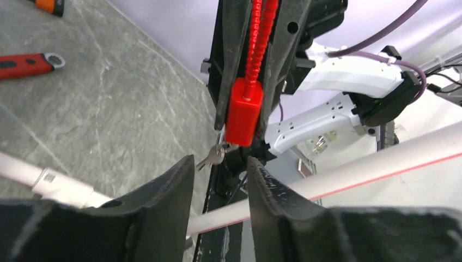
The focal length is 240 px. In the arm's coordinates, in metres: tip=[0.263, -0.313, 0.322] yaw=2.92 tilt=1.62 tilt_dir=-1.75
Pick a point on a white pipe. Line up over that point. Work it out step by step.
White pipe: pixel (435, 147)
Where the gripper would land: (220, 160)
Error right in the picture ≈ 0.146 m
Error up in the picture ≈ 0.034 m
Picture right, in the arm's axes = (cos(yaw), sin(yaw)) = (cos(2.92), sin(2.92)) = (-0.976, 0.220)
Picture up, in the arm's axes = (-sin(yaw), cos(yaw)) = (-0.220, -0.976)
Move = error right · picture right + error up · picture up = 0.146 · (-0.976, 0.220) + 0.034 · (-0.220, -0.976) = (-0.150, -0.001) m
Target = tip + move = (0.263, -0.313) + (-0.150, -0.001) = (0.113, -0.314) m
Distance to move = √((-0.150)² + (-0.001)²) = 0.150 m
Lined up to begin with (within 0.02 m)? 0.150 ≥ 0.02, so no
